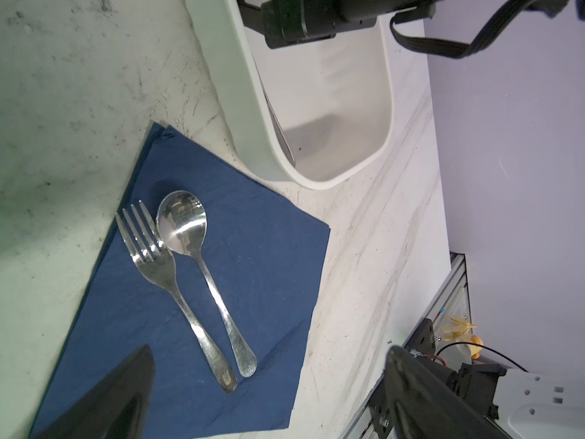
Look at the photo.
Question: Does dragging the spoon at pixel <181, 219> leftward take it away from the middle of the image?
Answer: yes

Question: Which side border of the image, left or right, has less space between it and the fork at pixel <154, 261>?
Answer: left

